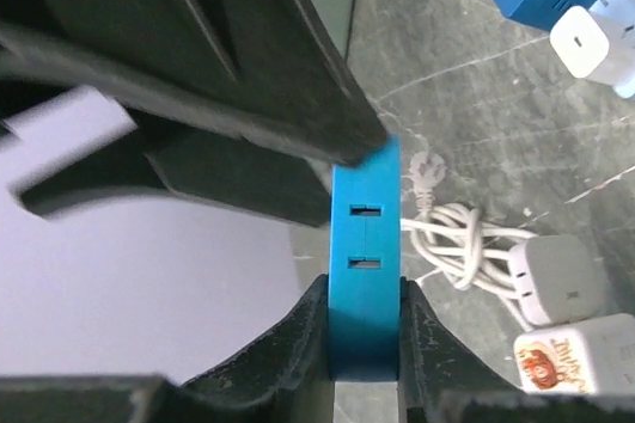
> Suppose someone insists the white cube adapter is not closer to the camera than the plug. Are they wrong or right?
right
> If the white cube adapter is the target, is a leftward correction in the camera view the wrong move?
yes
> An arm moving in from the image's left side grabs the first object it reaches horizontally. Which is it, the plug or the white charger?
the plug
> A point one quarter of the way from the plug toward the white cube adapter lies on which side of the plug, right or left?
right
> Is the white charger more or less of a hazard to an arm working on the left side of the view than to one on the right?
less
